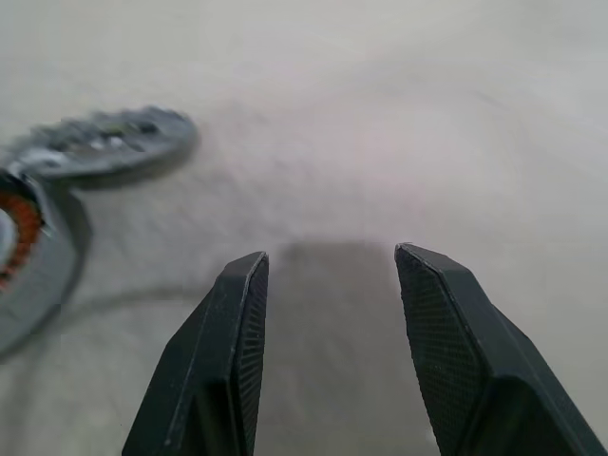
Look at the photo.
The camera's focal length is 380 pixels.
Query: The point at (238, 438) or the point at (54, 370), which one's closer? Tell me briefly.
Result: The point at (238, 438).
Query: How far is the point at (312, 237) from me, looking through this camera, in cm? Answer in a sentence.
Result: It's roughly 17 cm from the lens.
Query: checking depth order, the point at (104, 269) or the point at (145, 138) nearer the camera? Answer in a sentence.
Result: The nearer one is the point at (104, 269).
